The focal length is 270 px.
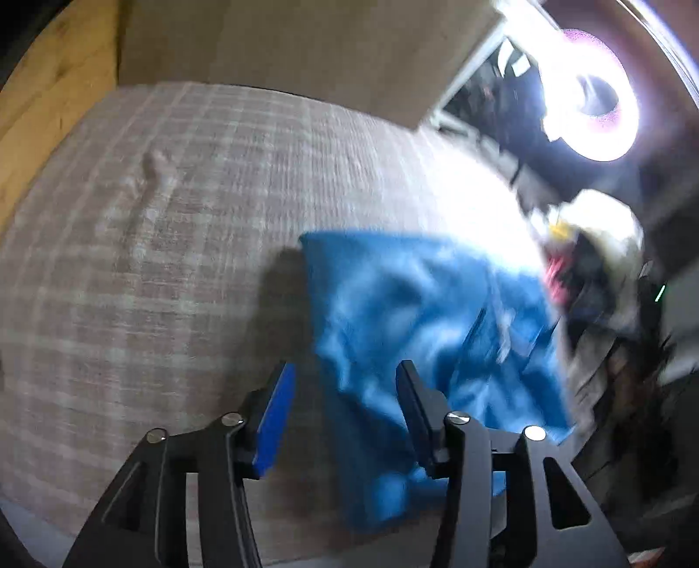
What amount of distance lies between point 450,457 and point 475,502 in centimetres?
2.1

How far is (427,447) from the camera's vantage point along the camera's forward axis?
0.07m

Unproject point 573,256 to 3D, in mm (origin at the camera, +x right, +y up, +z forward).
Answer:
(429, 71, 373)

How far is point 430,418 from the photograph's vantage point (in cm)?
7.6

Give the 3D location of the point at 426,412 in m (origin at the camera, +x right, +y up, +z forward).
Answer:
(0.026, -0.038, 0.079)

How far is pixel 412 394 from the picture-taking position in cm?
9.0

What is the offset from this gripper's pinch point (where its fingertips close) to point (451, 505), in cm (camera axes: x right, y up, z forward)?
(2.5, -1.5, -8.5)

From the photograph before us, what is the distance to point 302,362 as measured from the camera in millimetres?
203

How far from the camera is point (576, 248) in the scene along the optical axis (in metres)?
0.37

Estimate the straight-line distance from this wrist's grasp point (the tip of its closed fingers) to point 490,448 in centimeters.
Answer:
8.3

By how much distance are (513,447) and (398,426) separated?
0.11 meters

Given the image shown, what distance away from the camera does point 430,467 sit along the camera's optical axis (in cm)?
6.4

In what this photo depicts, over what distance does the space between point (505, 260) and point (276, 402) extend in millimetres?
400

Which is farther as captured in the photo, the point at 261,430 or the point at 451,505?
the point at 261,430

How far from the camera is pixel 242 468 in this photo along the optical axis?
0.06 meters

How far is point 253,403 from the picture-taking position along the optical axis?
8.3cm

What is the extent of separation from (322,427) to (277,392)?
4.50 inches

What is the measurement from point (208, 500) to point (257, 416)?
0.04 m

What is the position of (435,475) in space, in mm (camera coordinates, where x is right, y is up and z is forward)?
(26, -53, 63)

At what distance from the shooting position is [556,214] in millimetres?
414

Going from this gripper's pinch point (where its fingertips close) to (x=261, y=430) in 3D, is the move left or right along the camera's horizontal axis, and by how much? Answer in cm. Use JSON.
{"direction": "left", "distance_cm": 2.6}
